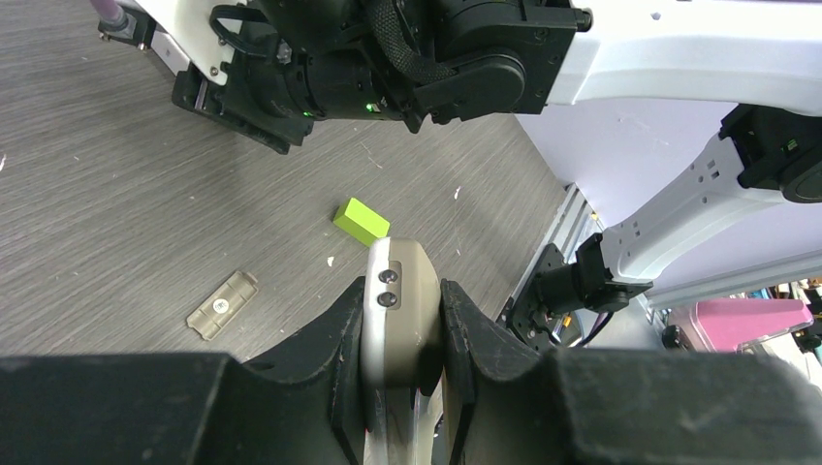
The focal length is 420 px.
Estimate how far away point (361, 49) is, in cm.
21.6
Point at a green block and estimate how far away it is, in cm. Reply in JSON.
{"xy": [358, 220], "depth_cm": 41.1}
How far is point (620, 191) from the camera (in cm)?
78.7
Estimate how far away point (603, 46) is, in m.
0.210
